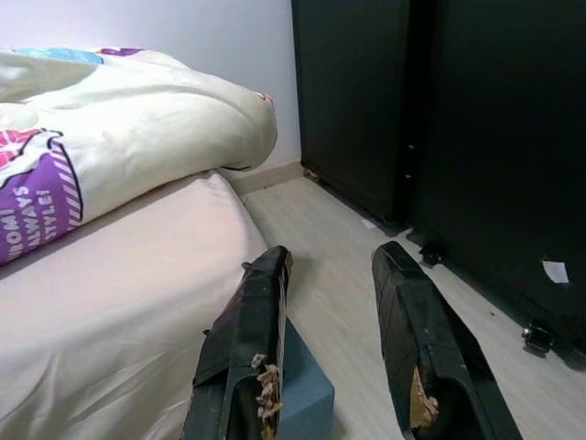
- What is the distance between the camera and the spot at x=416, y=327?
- approx. 7.0 centimeters
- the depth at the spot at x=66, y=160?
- approx. 33.0 centimeters
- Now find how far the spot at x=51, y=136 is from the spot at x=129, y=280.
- approx. 15.4 centimeters
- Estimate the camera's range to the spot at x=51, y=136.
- approx. 34.0 centimeters
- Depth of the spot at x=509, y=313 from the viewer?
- approx. 78.4 centimeters
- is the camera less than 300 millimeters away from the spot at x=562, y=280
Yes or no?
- no
